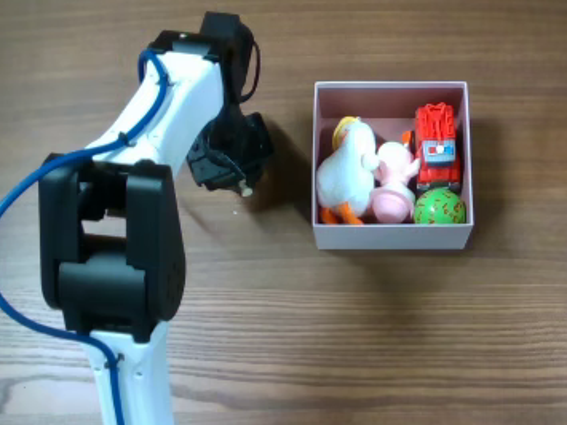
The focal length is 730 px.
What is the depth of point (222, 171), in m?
0.847
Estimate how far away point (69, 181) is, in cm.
52.4
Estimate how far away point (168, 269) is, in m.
0.551
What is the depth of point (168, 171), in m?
0.529
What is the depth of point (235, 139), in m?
0.809
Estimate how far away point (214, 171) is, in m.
0.848
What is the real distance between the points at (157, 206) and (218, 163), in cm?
32.5
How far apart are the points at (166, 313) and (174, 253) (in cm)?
4.7
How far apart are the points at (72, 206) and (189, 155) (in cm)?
33.9
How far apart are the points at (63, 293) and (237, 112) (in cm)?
31.0
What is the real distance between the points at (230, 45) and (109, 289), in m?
0.287
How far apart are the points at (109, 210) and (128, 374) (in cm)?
13.4
